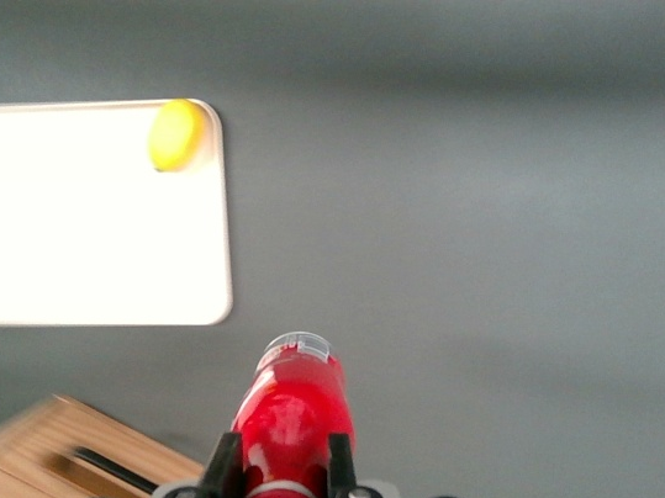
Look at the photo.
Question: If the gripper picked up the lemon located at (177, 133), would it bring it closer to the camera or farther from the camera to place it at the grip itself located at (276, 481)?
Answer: closer

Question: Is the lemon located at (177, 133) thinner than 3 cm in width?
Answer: No

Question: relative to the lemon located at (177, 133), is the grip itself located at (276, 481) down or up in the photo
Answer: down

